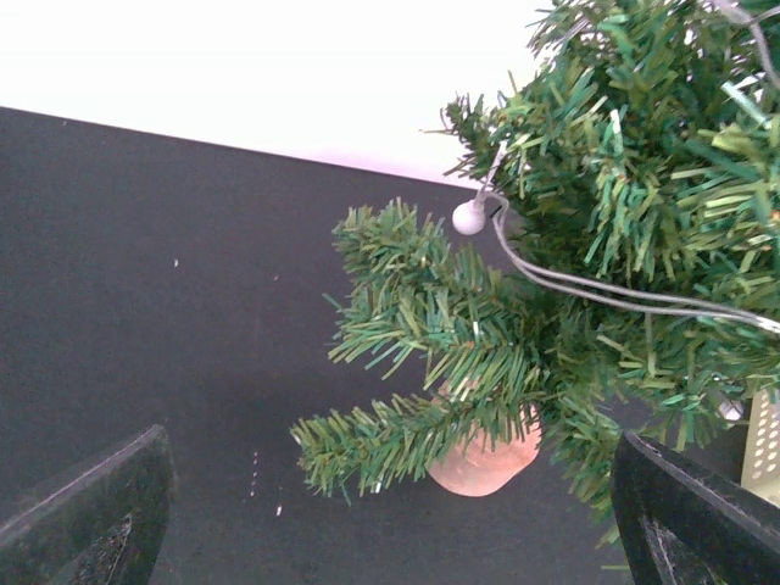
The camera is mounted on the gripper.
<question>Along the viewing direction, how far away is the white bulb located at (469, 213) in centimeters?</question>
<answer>22.2</answer>
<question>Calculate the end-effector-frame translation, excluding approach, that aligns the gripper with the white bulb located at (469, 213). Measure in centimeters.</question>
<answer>right by 3.4 / up by 0.9</answer>
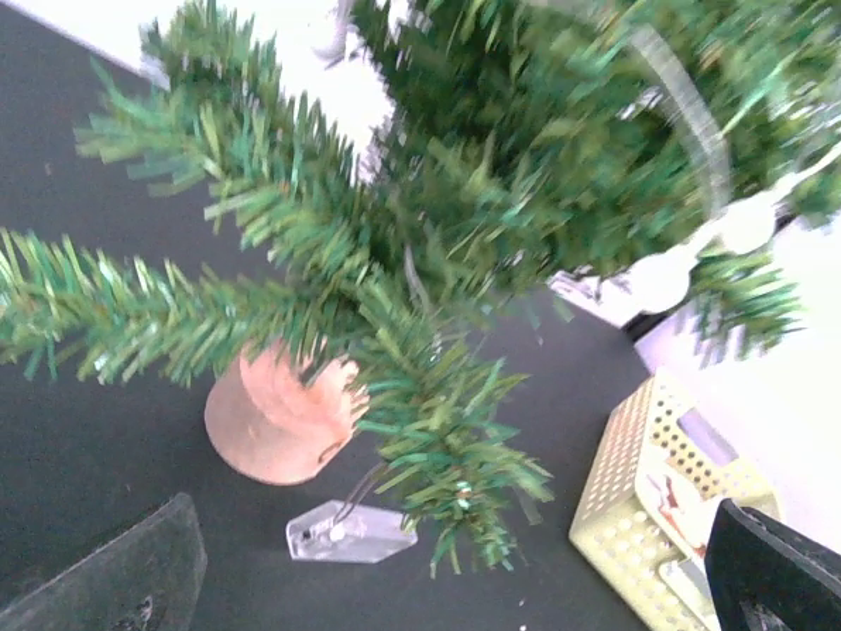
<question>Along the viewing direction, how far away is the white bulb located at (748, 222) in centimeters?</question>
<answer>16.2</answer>
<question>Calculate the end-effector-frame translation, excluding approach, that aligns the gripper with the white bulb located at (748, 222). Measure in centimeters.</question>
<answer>right by 8.6 / up by 3.3</answer>
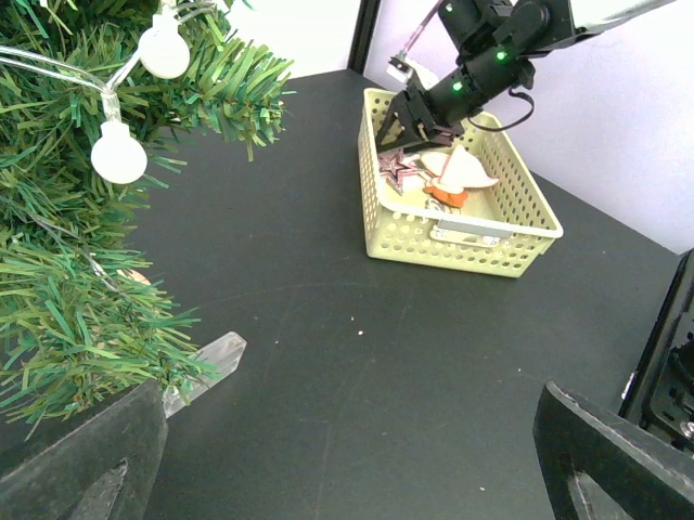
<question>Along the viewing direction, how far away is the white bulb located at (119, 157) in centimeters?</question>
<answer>13.1</answer>
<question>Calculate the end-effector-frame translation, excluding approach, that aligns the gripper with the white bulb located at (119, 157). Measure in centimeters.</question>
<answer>left by 7.3 / up by 4.4</answer>
